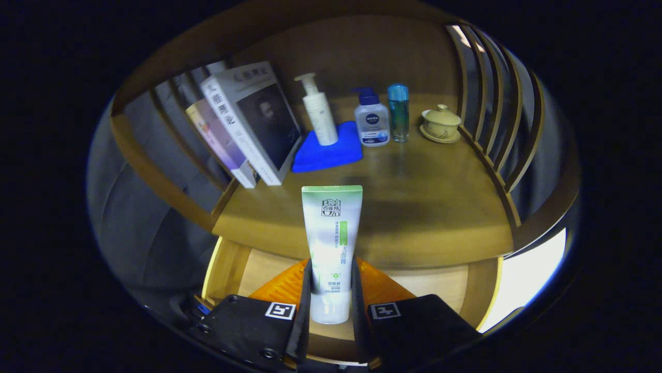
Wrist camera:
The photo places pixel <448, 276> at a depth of 226 mm.
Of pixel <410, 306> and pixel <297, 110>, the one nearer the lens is pixel <410, 306>.
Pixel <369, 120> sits 271 mm from the camera.
